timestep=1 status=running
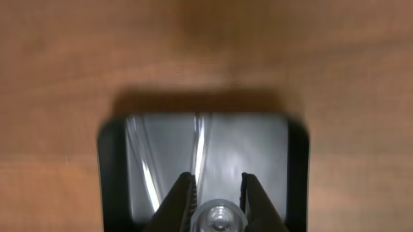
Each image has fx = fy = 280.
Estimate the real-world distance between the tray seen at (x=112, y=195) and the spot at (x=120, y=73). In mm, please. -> 118 mm
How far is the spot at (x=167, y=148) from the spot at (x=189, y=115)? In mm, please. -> 42 mm
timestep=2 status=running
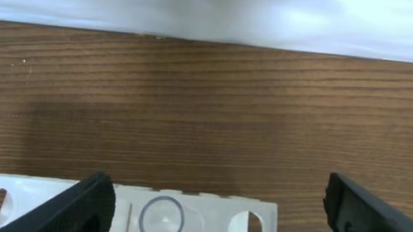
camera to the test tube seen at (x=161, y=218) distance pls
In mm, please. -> 139 mm
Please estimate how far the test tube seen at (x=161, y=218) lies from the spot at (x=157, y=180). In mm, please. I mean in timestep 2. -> 91 mm
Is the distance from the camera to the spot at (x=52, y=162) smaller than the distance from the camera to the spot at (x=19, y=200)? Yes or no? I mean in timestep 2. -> No
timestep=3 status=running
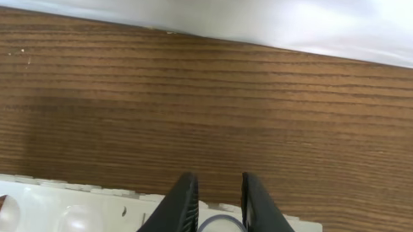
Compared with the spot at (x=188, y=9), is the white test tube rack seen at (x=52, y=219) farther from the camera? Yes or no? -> No
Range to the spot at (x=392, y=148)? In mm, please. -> 233 mm
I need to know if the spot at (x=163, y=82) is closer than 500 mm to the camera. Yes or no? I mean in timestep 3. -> Yes
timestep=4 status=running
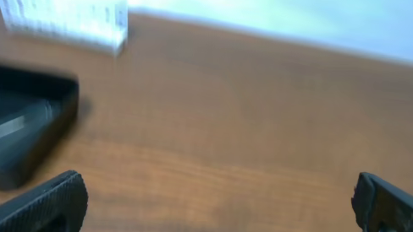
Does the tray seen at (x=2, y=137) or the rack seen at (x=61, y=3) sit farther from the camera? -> The rack
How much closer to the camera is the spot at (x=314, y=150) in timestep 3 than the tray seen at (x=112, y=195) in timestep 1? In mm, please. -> 41 mm
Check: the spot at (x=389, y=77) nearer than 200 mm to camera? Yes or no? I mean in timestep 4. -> No
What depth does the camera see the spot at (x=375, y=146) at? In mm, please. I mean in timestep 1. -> 266 mm
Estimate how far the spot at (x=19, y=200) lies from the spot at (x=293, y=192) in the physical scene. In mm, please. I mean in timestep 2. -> 190 mm
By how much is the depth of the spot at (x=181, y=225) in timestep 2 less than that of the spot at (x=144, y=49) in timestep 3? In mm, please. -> 99 mm
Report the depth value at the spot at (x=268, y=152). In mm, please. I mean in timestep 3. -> 223 mm
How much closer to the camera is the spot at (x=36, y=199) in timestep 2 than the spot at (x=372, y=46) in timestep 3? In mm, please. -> 92 mm
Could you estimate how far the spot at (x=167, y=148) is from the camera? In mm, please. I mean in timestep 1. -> 283 mm
